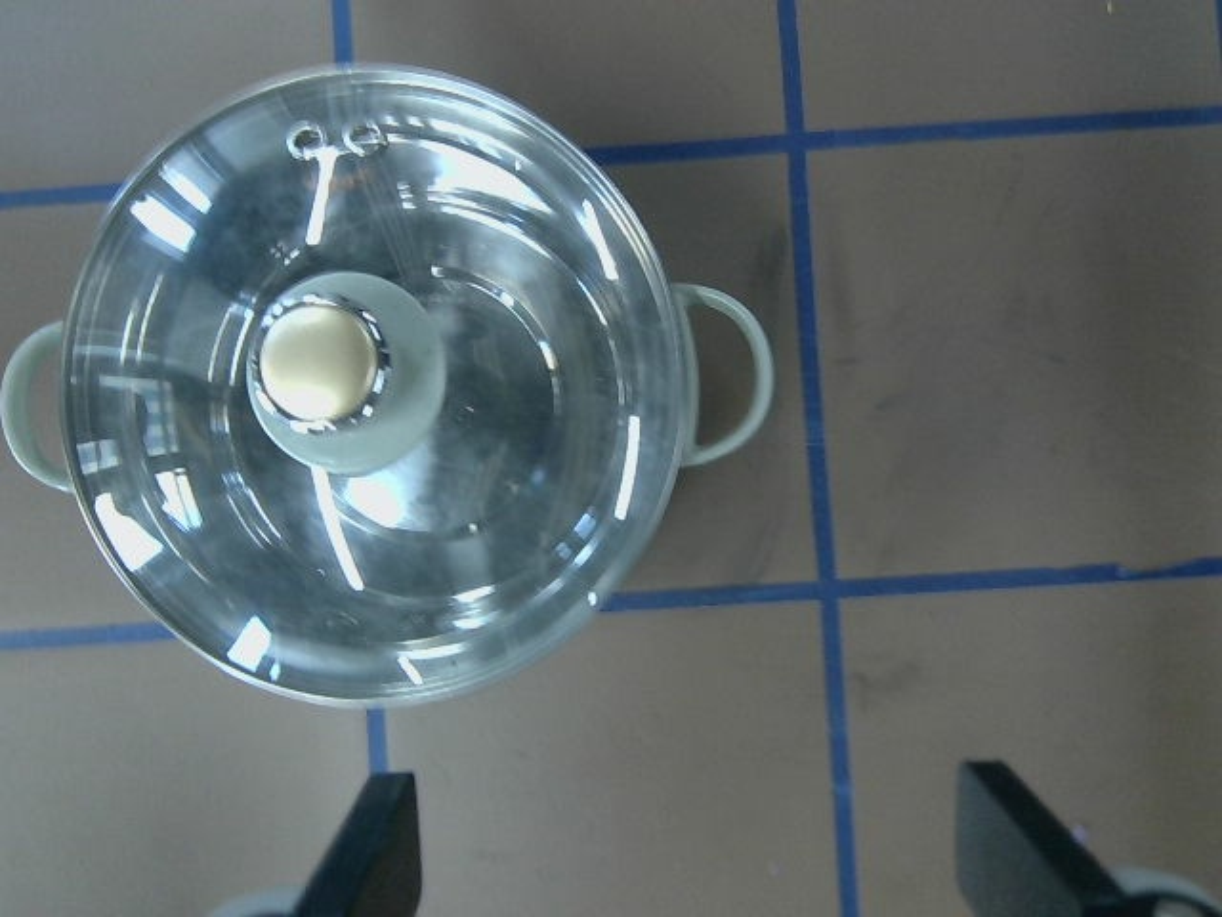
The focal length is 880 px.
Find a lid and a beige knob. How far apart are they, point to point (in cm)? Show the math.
Lid: pixel (375, 400), depth ~ 27.7 cm
Beige knob: pixel (319, 352), depth ~ 27.1 cm
Gap in the image plane ~ 2.1 cm
Depth gap = 27.7 - 27.1 = 0.6 cm
Straight-line distance = sqrt(gap in the image plane**2 + depth gap**2) = sqrt(2.1**2 + 0.6**2) = 2.2 cm
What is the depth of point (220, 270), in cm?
38.0
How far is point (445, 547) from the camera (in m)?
0.39
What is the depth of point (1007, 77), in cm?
46.6
